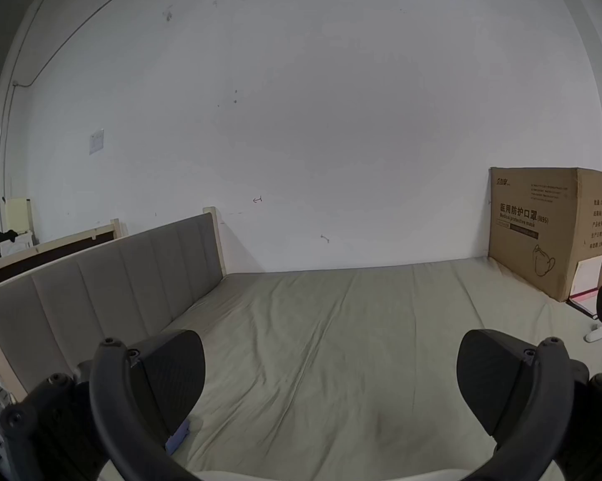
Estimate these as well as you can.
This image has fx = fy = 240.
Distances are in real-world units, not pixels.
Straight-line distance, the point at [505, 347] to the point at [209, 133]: 137.8 cm.
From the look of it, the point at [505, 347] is 5.2 cm from the camera.
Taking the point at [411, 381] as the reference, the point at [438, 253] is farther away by 66.1 cm.
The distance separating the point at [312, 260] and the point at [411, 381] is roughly 83.5 cm.
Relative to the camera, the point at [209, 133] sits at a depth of 114.9 cm.
